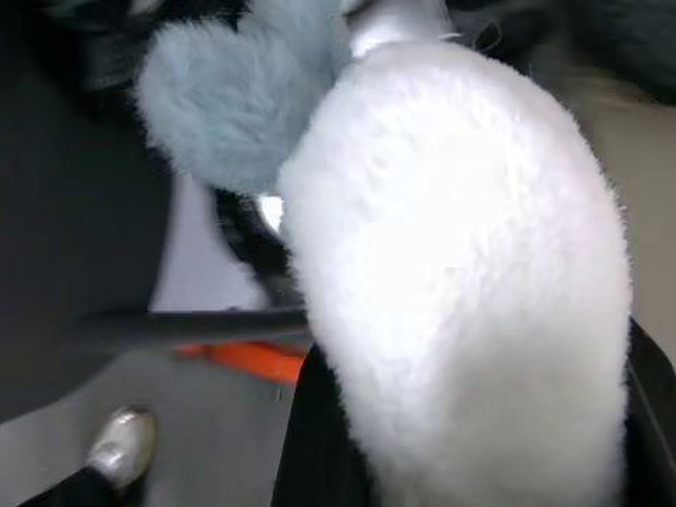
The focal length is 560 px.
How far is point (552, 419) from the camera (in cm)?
6.0
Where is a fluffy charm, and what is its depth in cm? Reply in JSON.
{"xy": [453, 224], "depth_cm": 5.9}
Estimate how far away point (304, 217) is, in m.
0.064
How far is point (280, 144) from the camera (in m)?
0.074
